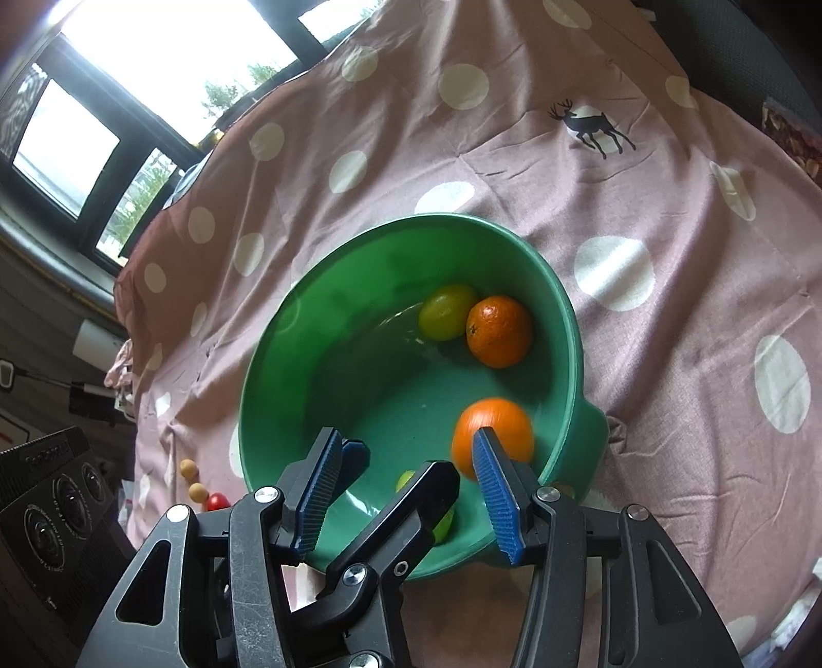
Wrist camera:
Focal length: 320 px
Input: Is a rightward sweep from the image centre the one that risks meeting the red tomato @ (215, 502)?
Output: No
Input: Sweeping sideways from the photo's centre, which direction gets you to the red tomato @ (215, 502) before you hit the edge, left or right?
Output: Left
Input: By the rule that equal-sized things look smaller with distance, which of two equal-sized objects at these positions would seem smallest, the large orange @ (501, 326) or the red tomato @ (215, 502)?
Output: The red tomato
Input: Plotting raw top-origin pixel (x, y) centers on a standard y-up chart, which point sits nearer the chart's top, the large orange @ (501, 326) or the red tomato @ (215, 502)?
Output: The red tomato
